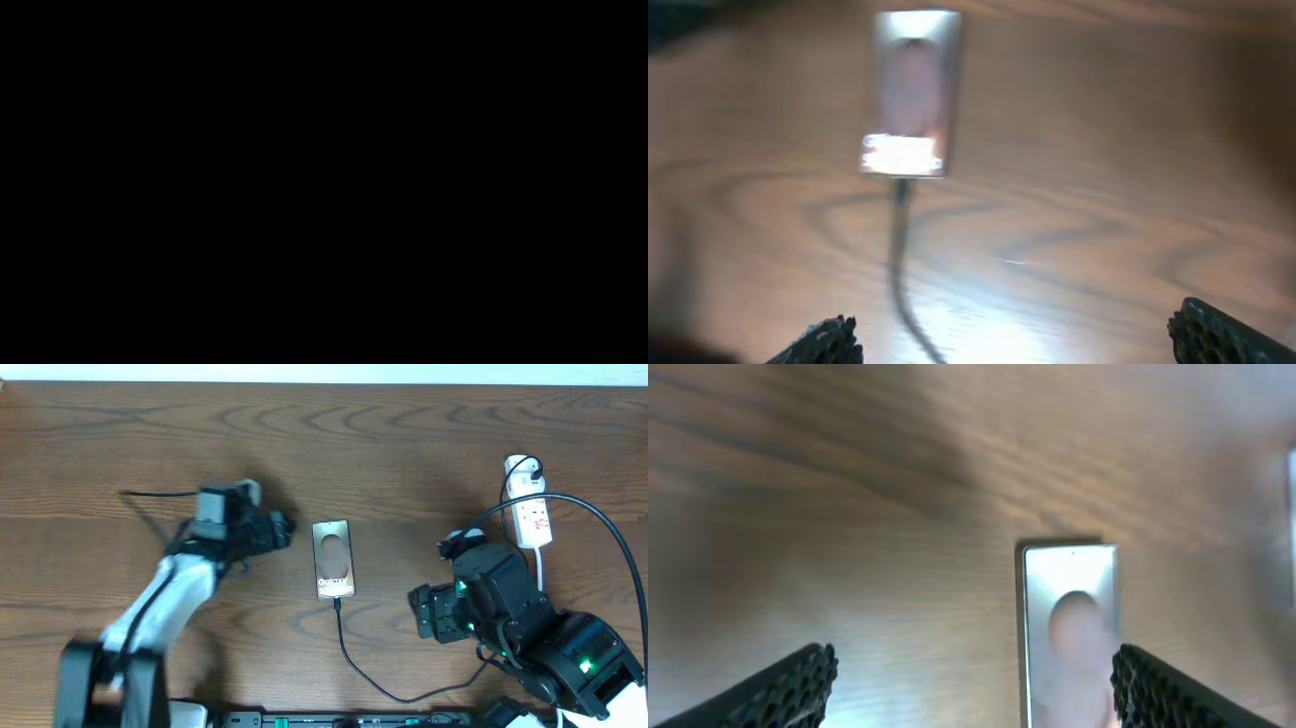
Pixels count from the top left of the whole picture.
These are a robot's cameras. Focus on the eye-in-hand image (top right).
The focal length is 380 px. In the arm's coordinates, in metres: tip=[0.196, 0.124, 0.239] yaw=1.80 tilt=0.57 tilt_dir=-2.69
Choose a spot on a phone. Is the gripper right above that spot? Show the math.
Phone: at (914, 94)
Where the gripper would land: (1041, 279)
Error right in the image: about -0.118 m
Error up in the image: about 0.172 m
Image right, in the arm's axes = (cos(yaw), sin(yaw)) = (cos(1.80), sin(1.80)) = (-0.227, 0.974)
Image up, in the arm's axes = (-sin(yaw), cos(yaw)) = (-0.974, -0.227)
Move = error right * image right + error up * image up = -0.118 * (-0.227, 0.974) + 0.172 * (-0.974, -0.227) = (-0.141, -0.154) m
New position = tip + move = (0.196, 0.124) + (-0.141, -0.154) = (0.055, -0.030) m
Length of the move = sqrt((-0.141)^2 + (-0.154)^2) = 0.209 m
Lined up (within 0.02 m)? 0.209 >= 0.02, so no
